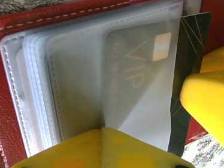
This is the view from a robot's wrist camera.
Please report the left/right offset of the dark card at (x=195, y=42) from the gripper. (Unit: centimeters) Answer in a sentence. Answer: Measured left/right from the fingertips, the dark card at (x=195, y=42) sits 4.2 centimeters to the right.
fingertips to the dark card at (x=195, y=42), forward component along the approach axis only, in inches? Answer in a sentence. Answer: For the fingertips to be even with the dark card at (x=195, y=42), the arm must advance 1.1 inches.
